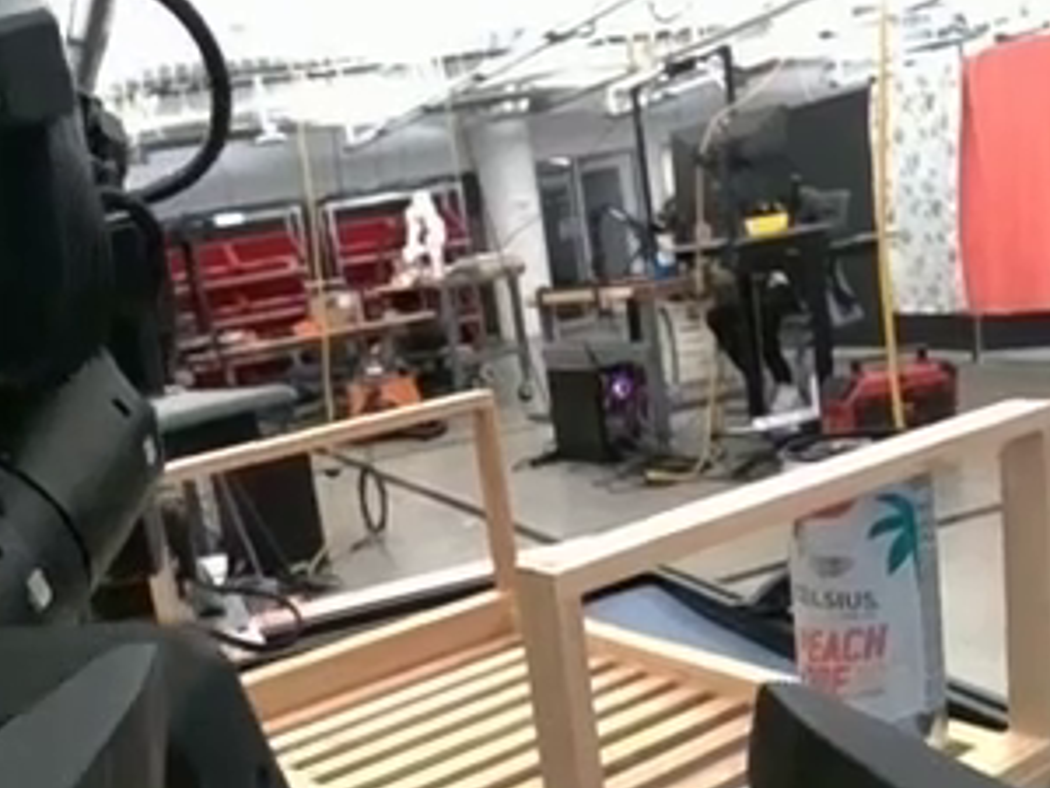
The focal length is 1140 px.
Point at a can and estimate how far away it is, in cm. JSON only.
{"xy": [862, 551], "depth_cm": 43.3}
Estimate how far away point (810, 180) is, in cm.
524.4
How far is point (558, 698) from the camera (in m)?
0.34
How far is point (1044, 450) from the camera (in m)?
0.43
